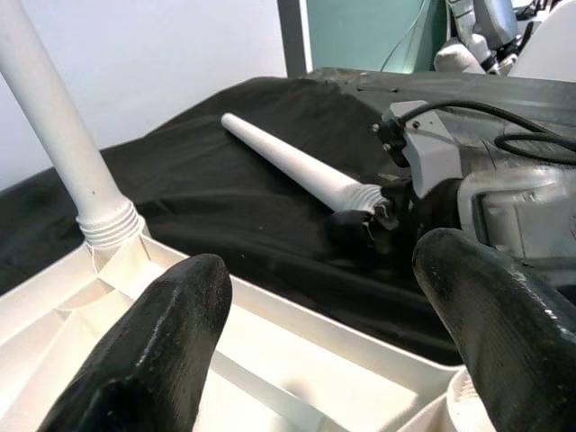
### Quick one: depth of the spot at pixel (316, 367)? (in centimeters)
21 cm

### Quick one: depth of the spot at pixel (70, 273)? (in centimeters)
28 cm

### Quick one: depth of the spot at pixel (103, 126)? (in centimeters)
55 cm

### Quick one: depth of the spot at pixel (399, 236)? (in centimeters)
27 cm

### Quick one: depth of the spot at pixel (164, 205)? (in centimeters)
38 cm

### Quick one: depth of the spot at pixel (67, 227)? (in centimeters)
37 cm

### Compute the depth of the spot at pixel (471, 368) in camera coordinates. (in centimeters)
8 cm

